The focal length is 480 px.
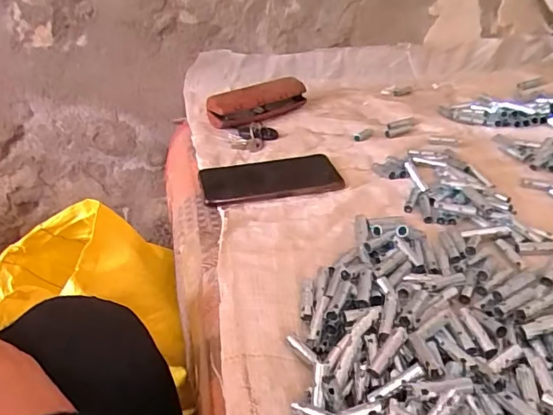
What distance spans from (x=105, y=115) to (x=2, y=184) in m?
0.227

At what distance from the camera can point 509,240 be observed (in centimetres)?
48.4

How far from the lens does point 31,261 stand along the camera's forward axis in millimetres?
662

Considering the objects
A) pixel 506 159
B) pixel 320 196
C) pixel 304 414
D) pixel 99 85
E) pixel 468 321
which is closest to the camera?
pixel 304 414

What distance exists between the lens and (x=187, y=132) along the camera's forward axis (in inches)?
28.59

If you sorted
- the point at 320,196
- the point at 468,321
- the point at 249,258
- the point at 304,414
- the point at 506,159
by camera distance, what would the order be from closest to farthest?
the point at 304,414 → the point at 468,321 → the point at 249,258 → the point at 320,196 → the point at 506,159

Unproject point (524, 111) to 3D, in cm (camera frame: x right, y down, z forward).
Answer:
(34.2, -13.3, 69.3)

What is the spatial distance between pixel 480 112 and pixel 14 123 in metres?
0.725

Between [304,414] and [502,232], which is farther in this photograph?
[502,232]

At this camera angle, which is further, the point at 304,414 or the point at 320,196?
the point at 320,196

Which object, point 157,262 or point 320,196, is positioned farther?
point 157,262

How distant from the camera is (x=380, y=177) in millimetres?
592

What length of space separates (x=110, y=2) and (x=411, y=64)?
51.3 centimetres

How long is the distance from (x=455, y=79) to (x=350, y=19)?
0.834 feet

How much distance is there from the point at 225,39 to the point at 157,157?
0.778ft

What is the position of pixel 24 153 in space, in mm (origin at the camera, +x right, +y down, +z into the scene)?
(-428, -92, 790)

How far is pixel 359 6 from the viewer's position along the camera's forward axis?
78.5 centimetres

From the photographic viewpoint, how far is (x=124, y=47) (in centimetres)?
72.6

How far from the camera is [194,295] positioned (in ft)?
1.438

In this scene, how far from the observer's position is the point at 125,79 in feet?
2.488

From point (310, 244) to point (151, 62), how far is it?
45.0 cm

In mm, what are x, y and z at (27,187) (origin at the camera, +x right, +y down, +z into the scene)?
(-441, -35, 824)

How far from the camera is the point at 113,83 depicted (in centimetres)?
75.8
